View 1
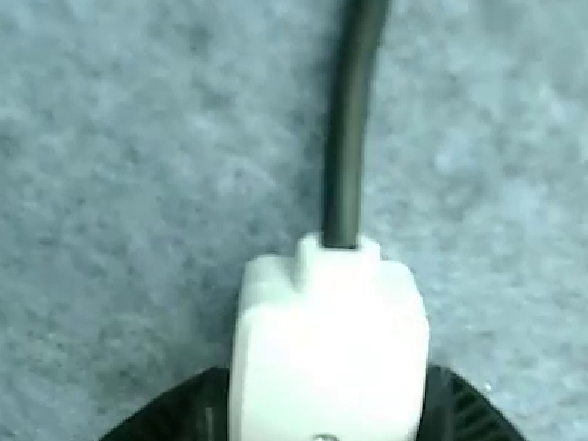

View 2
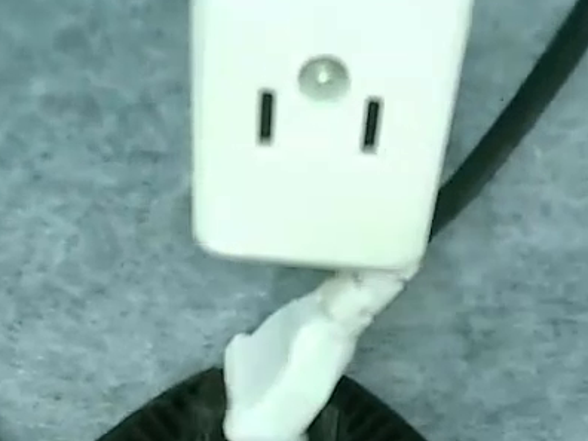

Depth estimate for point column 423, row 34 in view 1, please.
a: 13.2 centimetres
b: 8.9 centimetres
b
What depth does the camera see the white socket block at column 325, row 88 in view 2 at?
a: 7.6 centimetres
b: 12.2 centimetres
a
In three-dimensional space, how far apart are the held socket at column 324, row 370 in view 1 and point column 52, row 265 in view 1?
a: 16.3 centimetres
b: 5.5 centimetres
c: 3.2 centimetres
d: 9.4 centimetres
b
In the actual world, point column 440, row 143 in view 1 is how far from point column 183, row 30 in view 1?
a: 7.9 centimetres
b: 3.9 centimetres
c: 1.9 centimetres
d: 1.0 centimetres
b
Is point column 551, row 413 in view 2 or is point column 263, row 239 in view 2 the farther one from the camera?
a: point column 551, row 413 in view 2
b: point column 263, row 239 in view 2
a
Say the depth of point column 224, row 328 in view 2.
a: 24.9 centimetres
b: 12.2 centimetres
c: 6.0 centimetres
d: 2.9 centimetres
b
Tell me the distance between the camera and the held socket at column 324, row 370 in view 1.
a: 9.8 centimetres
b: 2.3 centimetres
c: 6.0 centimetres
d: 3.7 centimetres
a
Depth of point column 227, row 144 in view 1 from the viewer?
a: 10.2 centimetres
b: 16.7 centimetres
a
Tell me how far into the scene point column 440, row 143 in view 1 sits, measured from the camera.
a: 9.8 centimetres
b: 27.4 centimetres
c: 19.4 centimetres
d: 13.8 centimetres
a
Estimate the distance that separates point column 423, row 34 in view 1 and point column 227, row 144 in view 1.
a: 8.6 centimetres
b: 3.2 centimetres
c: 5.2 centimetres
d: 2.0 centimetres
b
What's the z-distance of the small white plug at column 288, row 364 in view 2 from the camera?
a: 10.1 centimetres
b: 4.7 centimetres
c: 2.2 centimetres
a
